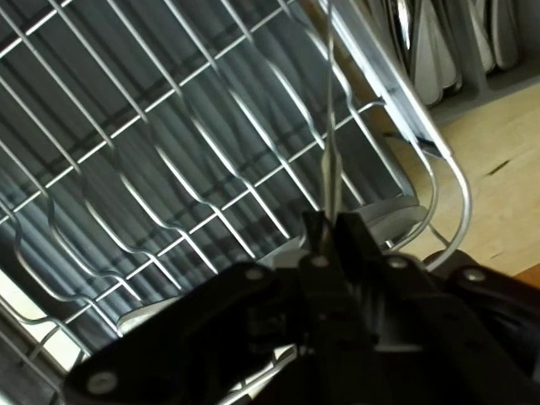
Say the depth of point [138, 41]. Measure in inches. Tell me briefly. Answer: Looks like 12.4 inches.
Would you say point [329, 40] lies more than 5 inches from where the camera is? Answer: Yes.
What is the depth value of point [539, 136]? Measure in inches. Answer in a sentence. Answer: I'd say 16.3 inches.
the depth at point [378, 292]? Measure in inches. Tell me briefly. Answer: Looks like 5.2 inches.
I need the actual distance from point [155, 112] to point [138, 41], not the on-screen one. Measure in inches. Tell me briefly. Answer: 1.9 inches or so.
